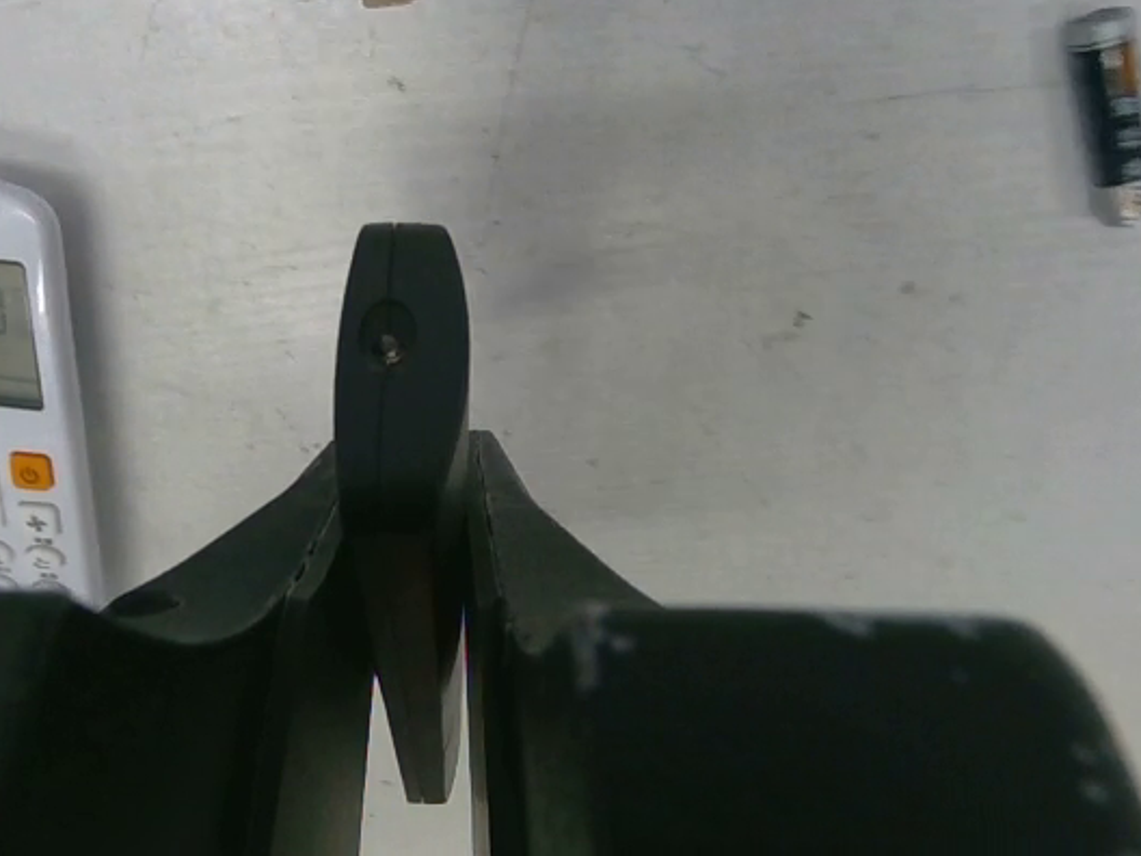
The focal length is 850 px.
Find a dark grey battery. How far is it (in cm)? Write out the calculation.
Location: (1101, 39)
Edge pixels: (1098, 10), (1118, 221)
Apparent size = √((1118 − 1098)² + (221 − 10)²) = 212 px
Physical size ≈ 4.3 cm
Distance from the camera = focal length × physical size ÷ apparent size = 850 × 4.3 ÷ 212 = 17.2 cm
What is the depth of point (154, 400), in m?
0.217
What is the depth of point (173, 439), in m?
0.222
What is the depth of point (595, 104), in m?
0.179
